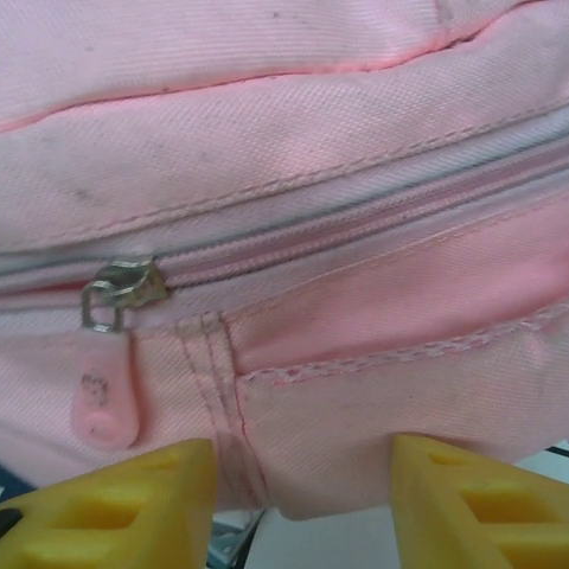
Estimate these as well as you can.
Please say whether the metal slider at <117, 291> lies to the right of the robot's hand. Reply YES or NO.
NO
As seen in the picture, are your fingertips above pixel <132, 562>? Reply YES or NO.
YES
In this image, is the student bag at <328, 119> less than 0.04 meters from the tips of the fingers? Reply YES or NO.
NO
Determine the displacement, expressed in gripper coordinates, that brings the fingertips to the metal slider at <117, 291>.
0.034 meters left, 0.034 meters up, 0.008 meters forward
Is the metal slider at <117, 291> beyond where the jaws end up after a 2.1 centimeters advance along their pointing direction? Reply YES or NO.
NO
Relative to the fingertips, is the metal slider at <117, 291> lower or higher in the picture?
higher
